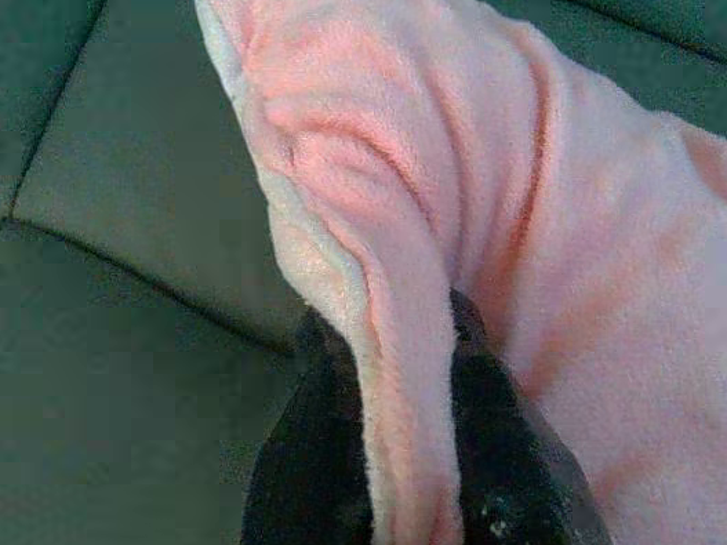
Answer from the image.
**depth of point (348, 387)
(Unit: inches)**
Around 2.4 inches

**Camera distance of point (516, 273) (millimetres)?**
Around 101 millimetres

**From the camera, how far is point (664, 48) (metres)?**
Around 0.357 metres

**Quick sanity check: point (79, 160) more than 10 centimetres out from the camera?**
Yep

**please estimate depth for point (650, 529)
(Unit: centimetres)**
Around 7.5 centimetres

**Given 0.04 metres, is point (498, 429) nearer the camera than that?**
Nope

